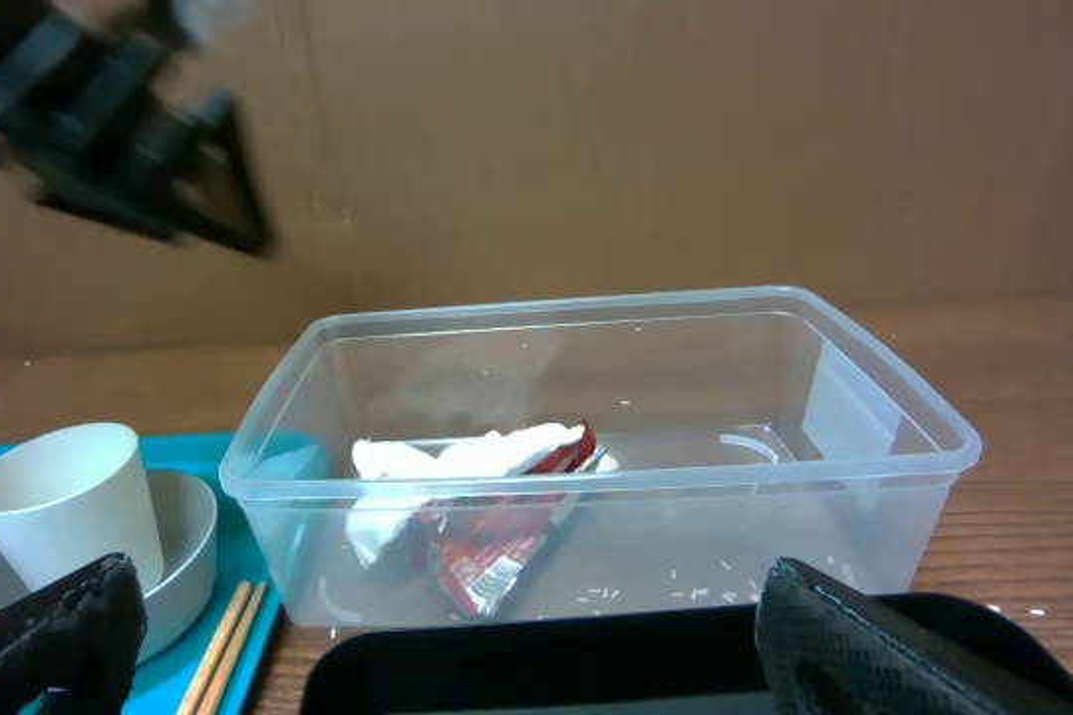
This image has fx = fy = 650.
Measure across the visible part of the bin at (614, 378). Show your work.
Physical size ≈ 30.9 cm
Edge pixels: (223, 485), (972, 427)
Size in pixels = √((972 − 223)² + (485 − 427)²) = 751 px
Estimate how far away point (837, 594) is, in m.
0.078
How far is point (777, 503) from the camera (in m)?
0.264
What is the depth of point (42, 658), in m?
0.072
